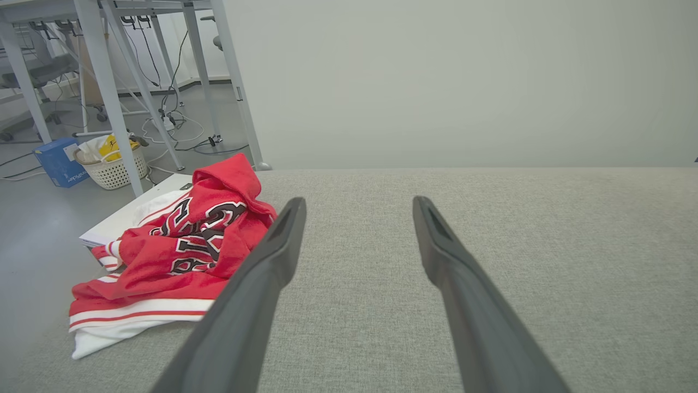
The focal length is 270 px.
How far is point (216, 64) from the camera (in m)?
2.622
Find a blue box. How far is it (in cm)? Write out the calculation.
Pixel: (66, 172)
Edge pixels: (53, 141), (71, 186)
Span in the image = √((71 - 53)² + (186 - 141)²) = 48 px
Physical span ≈ 21.7 cm
Distance from the camera = focal length × physical span / span in the image = 270 × 21.7 / 48 = 122.1 cm
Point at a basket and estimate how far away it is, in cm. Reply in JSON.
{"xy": [107, 172], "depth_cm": 115.2}
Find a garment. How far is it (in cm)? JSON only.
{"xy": [182, 251], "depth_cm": 26.3}
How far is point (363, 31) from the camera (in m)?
0.550
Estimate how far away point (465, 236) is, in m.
0.304
